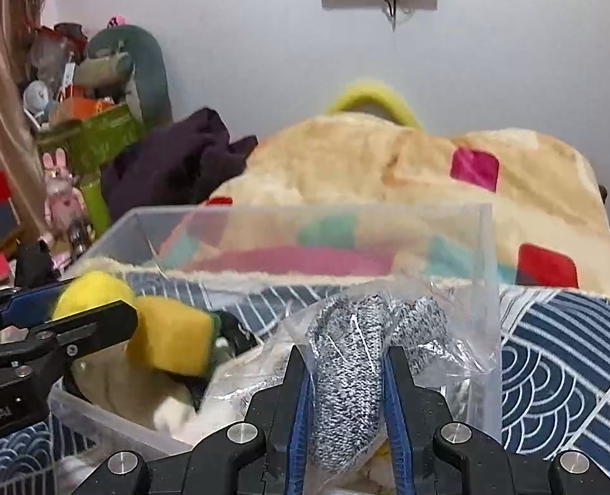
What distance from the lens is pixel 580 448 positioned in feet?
0.425

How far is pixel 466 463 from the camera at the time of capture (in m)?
0.062

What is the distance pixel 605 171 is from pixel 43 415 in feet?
5.631

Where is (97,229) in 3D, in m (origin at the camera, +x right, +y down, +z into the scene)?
(-0.578, -0.056, 0.980)

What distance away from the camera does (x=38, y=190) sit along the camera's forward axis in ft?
4.830

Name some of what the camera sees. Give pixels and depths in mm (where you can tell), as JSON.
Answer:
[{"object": "clear plastic bag", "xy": [355, 370]}, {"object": "ball", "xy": [92, 290], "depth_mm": 174}, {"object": "blue-and-white patterned cloth", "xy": [562, 370], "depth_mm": 163}, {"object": "yellow sponge", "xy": [169, 336], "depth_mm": 178}]

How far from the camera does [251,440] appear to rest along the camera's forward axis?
2.86 inches

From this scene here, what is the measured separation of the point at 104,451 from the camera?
19.4cm

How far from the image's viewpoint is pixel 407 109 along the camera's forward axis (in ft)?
4.520

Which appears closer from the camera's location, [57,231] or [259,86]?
[57,231]

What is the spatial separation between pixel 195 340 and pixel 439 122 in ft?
4.617

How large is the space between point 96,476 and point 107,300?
12.9cm

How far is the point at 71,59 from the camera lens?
146.4 cm

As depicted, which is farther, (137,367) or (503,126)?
(503,126)

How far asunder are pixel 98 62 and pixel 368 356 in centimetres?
186.1

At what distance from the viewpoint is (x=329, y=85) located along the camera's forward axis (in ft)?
4.689

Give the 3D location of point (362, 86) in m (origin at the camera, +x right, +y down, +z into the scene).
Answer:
(0.207, -0.615, 1.389)

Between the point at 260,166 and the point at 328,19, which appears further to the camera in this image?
the point at 328,19
